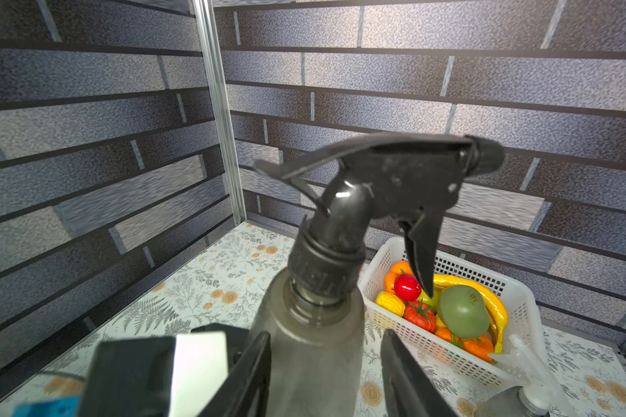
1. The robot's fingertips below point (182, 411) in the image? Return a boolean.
False.
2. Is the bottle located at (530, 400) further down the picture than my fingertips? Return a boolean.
True.
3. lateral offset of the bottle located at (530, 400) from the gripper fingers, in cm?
The lateral move that lines the hand up with the bottle located at (530, 400) is 28.1 cm right.
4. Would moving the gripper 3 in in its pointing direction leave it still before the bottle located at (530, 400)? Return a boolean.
true
